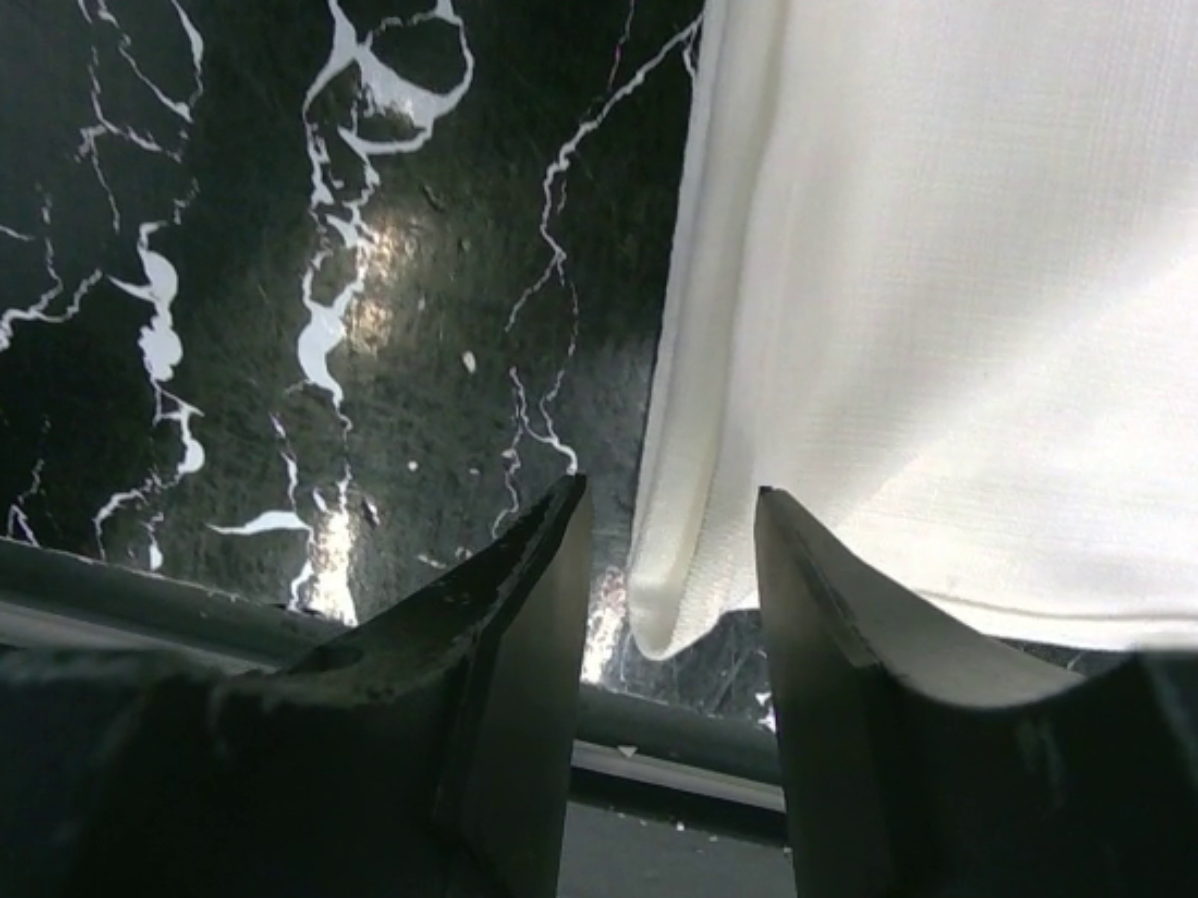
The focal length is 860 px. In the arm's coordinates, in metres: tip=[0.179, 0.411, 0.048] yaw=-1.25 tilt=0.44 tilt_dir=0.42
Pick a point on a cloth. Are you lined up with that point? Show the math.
Cloth: at (1018, 286)
Spot straight below the gripper: (674, 420)
Error right in the picture ≈ 0.068 m
Error up in the picture ≈ 0.029 m
Picture right, in the arm's axes = (cos(yaw), sin(yaw)) = (cos(-1.25), sin(-1.25)) = (0.315, -0.949)
Picture up, in the arm's axes = (-sin(yaw), cos(yaw)) = (0.949, 0.315)
Move = error right × picture right + error up × picture up = 0.068 × (0.315, -0.949) + 0.029 × (0.949, 0.315) = (0.049, -0.055) m
Goal = tip + move = (0.179, 0.411) + (0.049, -0.055) = (0.228, 0.356) m
Distance to move = √(0.049² + (-0.055)²) = 0.074 m
Lined up (within 0.02 m)? 0.074 ≥ 0.02, so no
